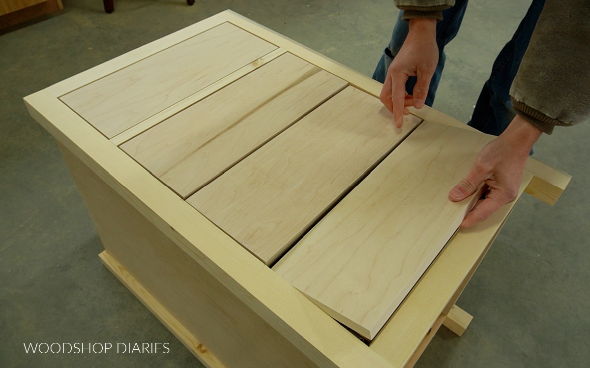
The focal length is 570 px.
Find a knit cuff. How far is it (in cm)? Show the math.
Pixel: (537, 117)
Endpoints: (510, 99), (569, 126)
Size in the image = sqrt((569 - 510)^2 + (126 - 99)^2) = 65 px
True size ≈ 9.6 cm
Depth = focal length * true size / size in the image = 570 * 9.6 / 65 = 84.2 cm
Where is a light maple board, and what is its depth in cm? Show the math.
Pixel: (300, 173)
Endpoints: (221, 228), (387, 111)
Size in the image = sqrt((387 - 221)^2 + (228 - 111)^2) = 203 px
True size ≈ 33.4 cm
Depth = focal length * true size / size in the image = 570 * 33.4 / 203 = 93.8 cm
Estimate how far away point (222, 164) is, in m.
0.948
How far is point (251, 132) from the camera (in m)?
1.005
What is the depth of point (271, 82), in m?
1.105
